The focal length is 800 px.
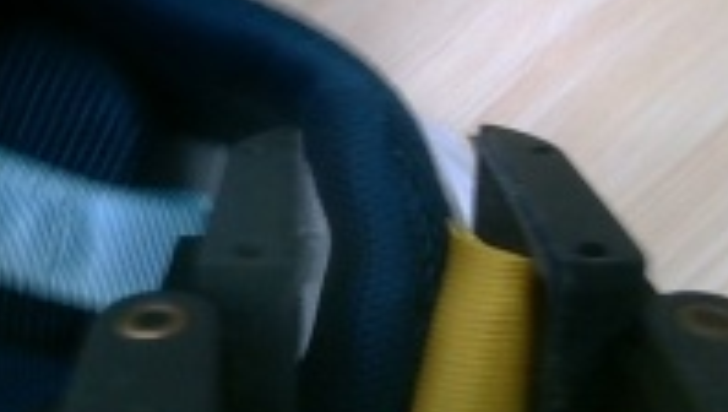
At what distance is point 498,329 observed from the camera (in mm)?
88

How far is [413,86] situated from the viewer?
7.40 inches

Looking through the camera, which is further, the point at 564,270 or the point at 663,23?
the point at 663,23

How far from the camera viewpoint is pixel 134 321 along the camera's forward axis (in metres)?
0.072

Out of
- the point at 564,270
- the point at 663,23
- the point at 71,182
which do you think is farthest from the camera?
the point at 663,23

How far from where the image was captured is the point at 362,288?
0.304 ft

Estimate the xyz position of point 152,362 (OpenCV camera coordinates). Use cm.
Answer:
(-1.8, 1.3, 6.6)

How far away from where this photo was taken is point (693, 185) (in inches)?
7.53

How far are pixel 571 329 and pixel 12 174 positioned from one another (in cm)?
11.9

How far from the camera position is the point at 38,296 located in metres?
0.152

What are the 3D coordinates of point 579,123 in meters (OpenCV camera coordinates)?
(0.050, -0.020, 0.191)

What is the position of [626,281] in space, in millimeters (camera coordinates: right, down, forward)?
(25, 7, 79)

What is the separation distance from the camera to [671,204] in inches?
7.49

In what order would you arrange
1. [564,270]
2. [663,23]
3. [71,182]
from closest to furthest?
1. [564,270]
2. [71,182]
3. [663,23]

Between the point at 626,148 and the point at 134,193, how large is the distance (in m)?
0.113

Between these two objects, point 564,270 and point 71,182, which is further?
point 71,182

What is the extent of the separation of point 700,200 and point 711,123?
0.062ft

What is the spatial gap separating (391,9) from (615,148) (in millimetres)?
62

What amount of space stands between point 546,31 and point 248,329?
13.9cm

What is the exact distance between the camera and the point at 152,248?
157 mm

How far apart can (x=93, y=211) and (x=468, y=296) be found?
0.093 m

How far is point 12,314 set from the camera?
15.1cm
